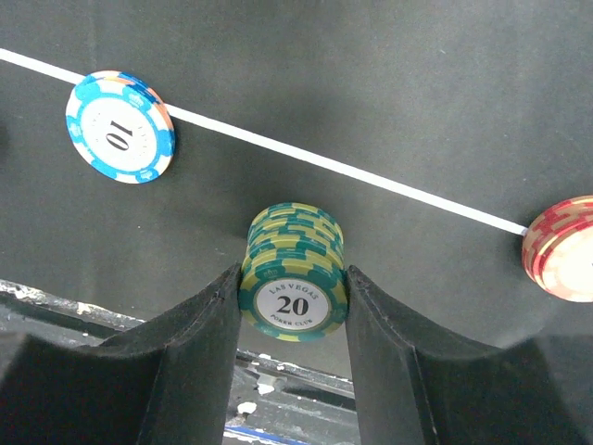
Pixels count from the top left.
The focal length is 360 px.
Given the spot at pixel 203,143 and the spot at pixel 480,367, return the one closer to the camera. The spot at pixel 480,367
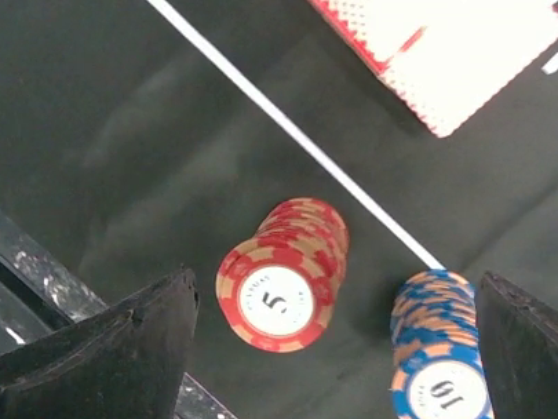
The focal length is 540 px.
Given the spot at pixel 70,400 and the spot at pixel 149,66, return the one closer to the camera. The spot at pixel 70,400
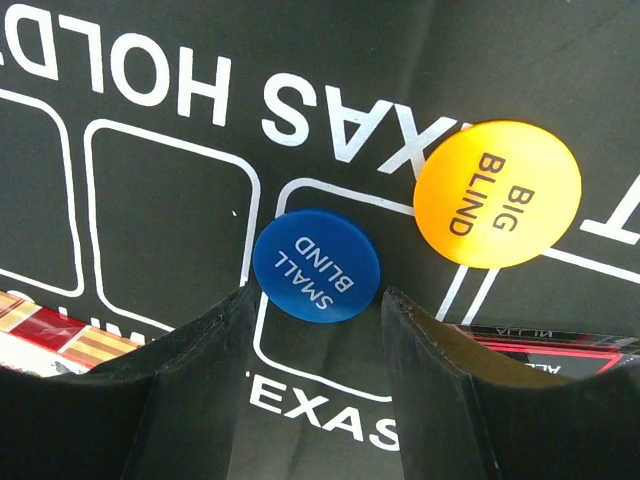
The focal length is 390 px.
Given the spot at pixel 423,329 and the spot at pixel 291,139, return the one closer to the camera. The spot at pixel 423,329
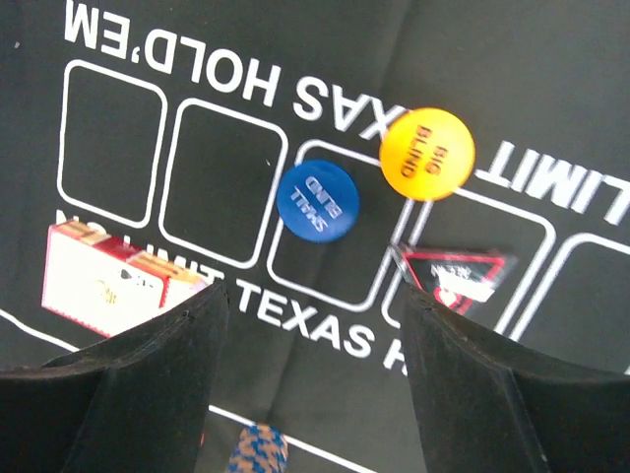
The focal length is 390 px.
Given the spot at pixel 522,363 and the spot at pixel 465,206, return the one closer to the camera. The spot at pixel 522,363
